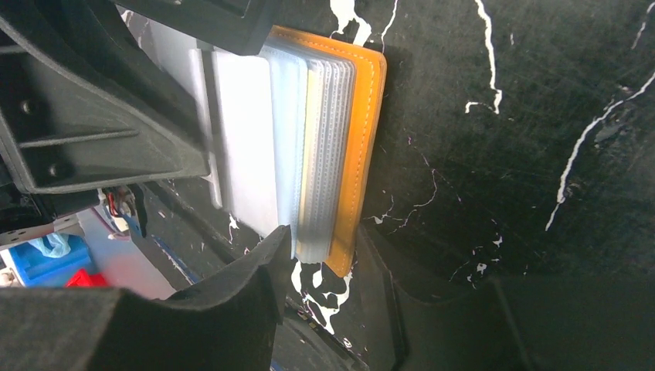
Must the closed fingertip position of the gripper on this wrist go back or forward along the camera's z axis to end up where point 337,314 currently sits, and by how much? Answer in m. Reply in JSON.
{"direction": "forward", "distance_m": 0.042}

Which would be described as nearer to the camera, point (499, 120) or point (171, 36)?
point (499, 120)

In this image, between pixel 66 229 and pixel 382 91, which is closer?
pixel 382 91

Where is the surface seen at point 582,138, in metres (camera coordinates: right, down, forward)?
(0.068, -0.013, 0.088)

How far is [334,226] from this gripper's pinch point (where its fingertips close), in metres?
0.006

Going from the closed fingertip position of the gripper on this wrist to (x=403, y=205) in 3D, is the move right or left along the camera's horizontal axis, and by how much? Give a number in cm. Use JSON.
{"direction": "right", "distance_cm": 3.2}

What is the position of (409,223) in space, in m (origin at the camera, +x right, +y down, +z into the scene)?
(0.033, 0.014, 0.135)

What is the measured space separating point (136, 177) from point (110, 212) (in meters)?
0.325

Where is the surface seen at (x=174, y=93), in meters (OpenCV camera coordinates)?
(-0.082, -0.051, 0.177)

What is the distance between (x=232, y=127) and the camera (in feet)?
0.529

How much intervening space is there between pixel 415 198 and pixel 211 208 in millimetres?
172

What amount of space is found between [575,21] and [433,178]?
0.193 feet

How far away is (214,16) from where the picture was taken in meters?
0.105

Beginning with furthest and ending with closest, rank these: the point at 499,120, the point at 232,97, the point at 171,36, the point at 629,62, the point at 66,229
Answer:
the point at 66,229
the point at 171,36
the point at 232,97
the point at 499,120
the point at 629,62

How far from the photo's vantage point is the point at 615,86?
80 mm

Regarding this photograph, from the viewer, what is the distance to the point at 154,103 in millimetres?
170

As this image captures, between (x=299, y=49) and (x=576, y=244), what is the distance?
0.368 ft

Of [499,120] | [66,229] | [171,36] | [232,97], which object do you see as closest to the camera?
[499,120]

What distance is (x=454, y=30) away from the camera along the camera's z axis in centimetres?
9.9

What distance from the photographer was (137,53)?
177 mm

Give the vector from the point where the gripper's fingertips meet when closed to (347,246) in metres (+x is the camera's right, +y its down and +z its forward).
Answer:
(0.011, 0.007, 0.004)

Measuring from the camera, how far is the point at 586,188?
0.299 feet

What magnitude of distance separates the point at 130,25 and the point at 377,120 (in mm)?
207

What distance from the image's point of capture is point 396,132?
124mm

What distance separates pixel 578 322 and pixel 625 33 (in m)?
0.080

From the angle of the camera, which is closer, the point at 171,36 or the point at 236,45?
the point at 236,45

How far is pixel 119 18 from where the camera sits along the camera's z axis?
0.180 m
